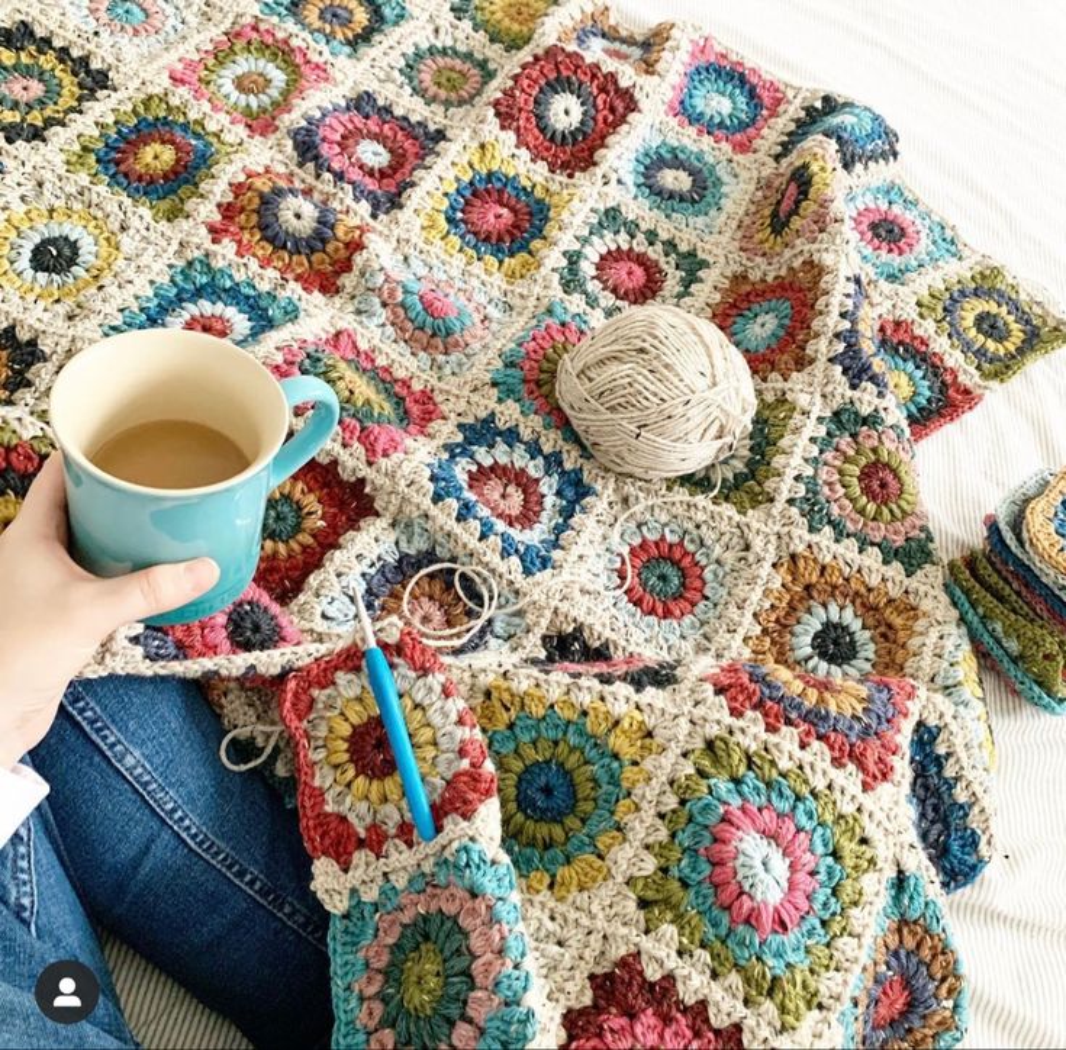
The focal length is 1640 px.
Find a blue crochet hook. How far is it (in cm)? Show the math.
Location: (396, 727)
Opposite edges: (356, 593), (428, 840)
Apparent size = sqrt((428 - 356)^2 + (840 - 593)^2) = 257 px
Physical size: about 10.6 cm
Depth = focal length * physical size / apparent size = 1640 * 10.6 / 257 = 67.6 cm
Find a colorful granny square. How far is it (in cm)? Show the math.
Location: (722, 854)
Opposite edges: (711, 736), (807, 1014)
Apparent size = sqrt((807 - 711)^2 + (1014 - 736)^2) = 294 px
Physical size: about 12.0 cm
Depth = focal length * physical size / apparent size = 1640 * 12.0 / 294 = 66.9 cm
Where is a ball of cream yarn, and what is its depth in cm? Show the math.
Location: (657, 392)
Opposite edges: (556, 379), (754, 405)
Apparent size = sqrt((754 - 556)^2 + (405 - 379)^2) = 200 px
Physical size: about 9.7 cm
Depth = focal length * physical size / apparent size = 1640 * 9.7 / 200 = 79.5 cm
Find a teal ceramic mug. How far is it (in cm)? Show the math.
Location: (187, 398)
Opposite edges: (150, 621), (219, 340)
Apparent size = sqrt((219 - 150)^2 + (621 - 340)^2) = 289 px
Physical size: about 11.0 cm
Depth = focal length * physical size / apparent size = 1640 * 11.0 / 289 = 62.4 cm
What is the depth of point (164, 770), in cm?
69.2
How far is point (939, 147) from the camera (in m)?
1.050
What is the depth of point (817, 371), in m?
0.849
